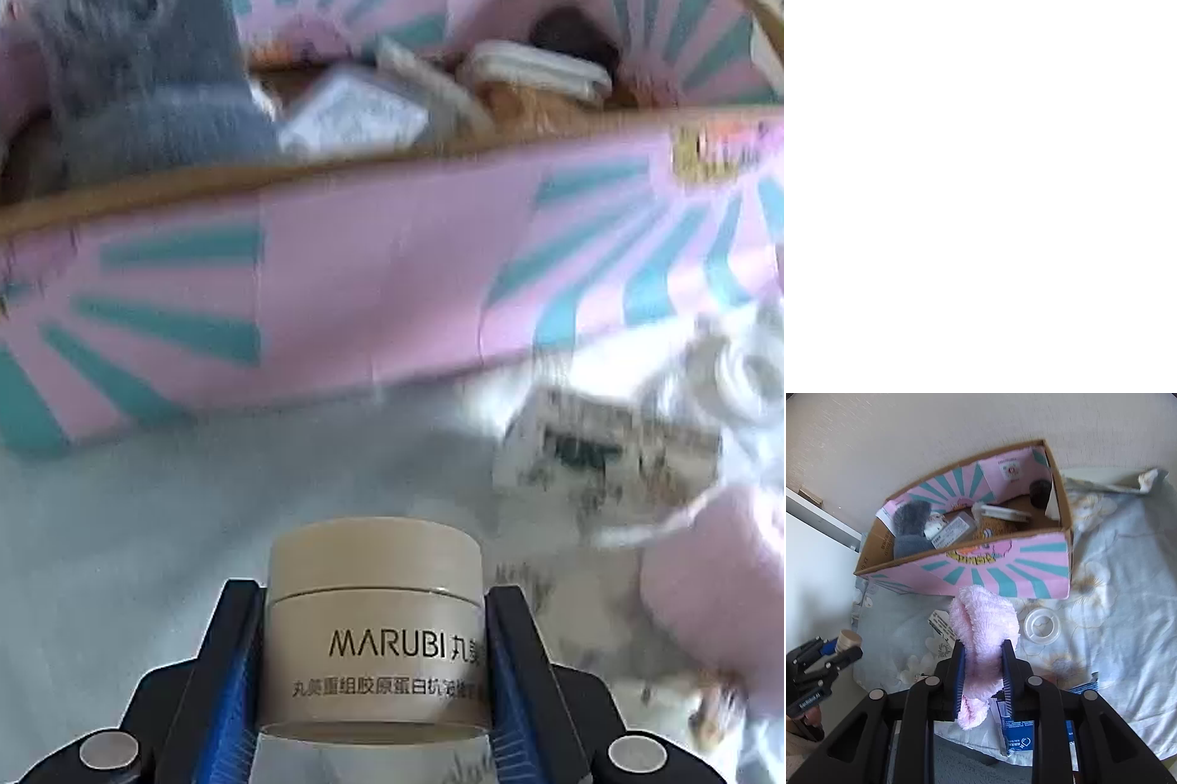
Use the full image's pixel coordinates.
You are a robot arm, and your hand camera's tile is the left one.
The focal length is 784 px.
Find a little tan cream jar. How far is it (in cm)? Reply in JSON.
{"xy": [378, 625], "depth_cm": 10.4}
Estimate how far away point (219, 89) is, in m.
0.24
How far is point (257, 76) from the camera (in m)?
0.33
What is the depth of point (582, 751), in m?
0.08
